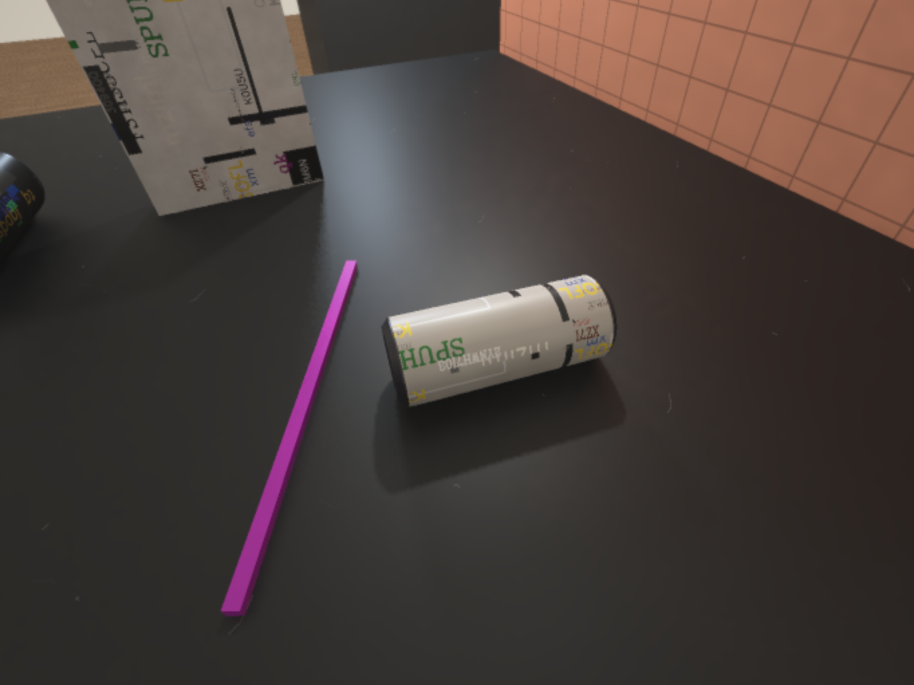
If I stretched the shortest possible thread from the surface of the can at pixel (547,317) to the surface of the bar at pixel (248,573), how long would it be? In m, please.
0.044
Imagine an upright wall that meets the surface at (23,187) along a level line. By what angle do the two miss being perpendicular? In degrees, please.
81
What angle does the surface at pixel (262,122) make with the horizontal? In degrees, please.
90
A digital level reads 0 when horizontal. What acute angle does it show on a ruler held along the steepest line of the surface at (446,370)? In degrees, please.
67
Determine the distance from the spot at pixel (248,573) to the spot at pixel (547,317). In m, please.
0.191
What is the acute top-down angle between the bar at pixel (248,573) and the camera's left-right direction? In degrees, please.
88
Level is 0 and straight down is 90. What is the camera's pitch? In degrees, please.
45
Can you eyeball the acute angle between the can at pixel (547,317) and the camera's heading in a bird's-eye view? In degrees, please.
76
